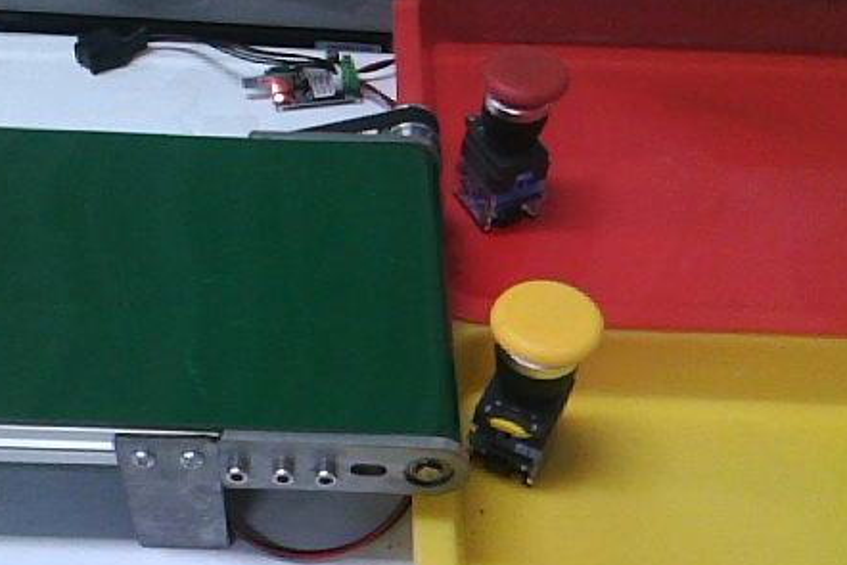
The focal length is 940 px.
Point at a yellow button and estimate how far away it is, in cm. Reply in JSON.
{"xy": [547, 324], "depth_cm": 31.8}
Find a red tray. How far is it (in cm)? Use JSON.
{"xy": [738, 190], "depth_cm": 47.1}
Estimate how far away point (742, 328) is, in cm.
37.9
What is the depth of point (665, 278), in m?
0.435
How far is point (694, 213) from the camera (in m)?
0.461
